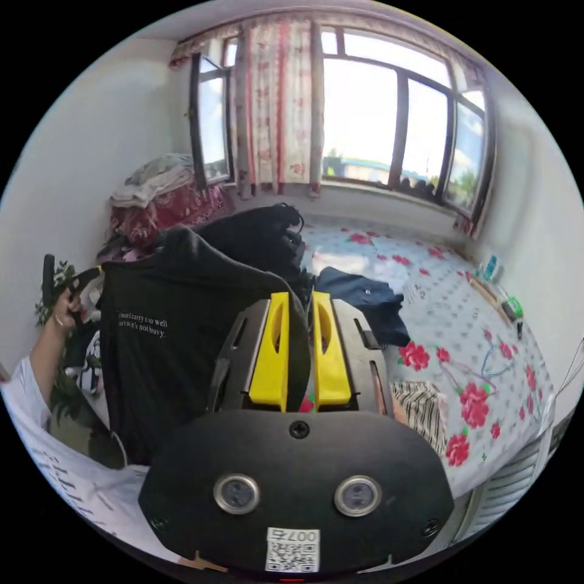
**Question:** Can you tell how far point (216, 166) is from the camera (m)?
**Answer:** 1.32

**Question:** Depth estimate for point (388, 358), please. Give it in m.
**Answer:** 0.54

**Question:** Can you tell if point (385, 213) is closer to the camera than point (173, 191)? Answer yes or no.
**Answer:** No.

